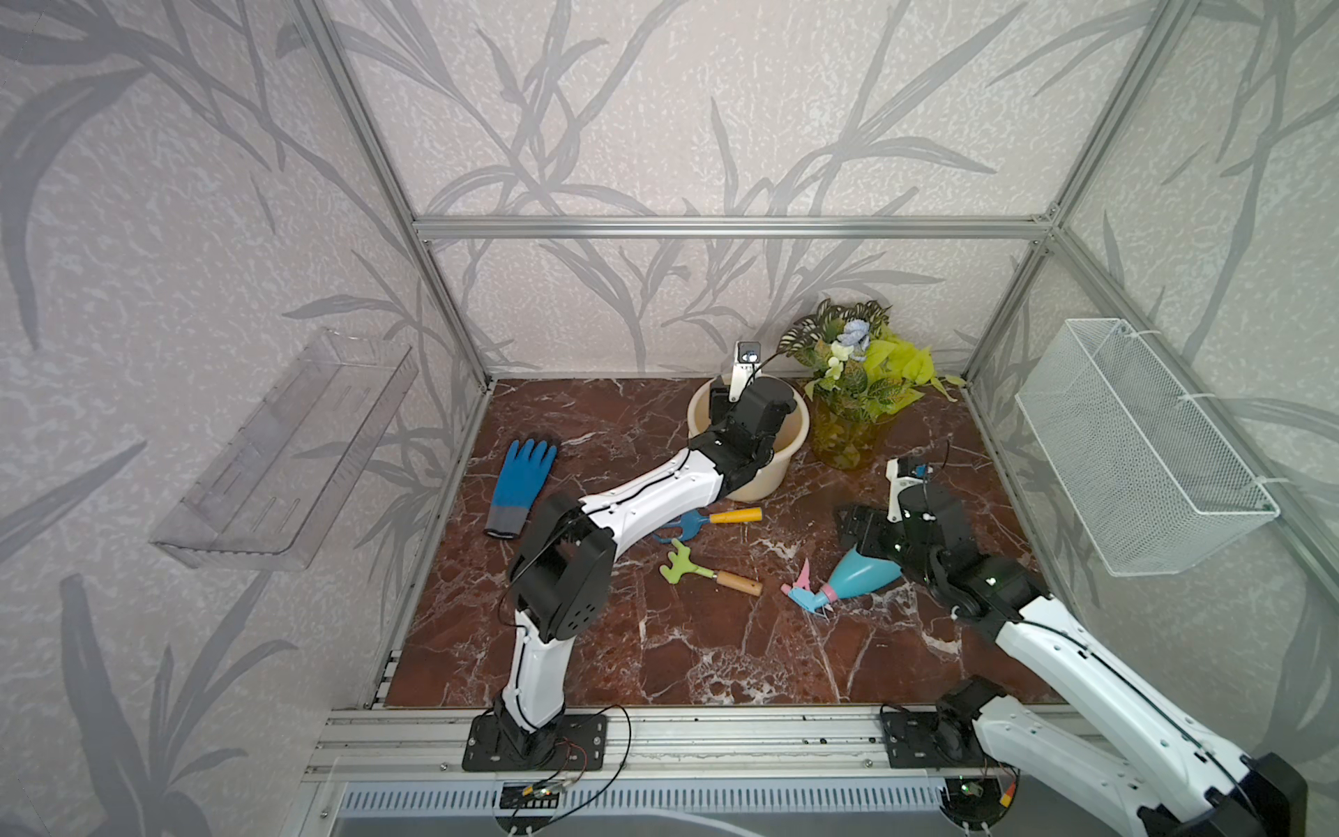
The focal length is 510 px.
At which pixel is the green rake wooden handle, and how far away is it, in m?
(681, 563), 0.929 m
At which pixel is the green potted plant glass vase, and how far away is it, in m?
(863, 374), 0.938 m
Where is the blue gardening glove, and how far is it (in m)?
(522, 473), 1.045 m
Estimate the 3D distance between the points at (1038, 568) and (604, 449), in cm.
86.5
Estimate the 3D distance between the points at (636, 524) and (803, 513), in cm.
54.1
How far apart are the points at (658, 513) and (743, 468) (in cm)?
14.3
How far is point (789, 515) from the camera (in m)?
0.999
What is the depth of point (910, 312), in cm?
114.7
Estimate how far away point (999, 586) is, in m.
0.539
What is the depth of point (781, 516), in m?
0.997
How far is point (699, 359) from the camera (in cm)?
124.8
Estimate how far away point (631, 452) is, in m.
1.096
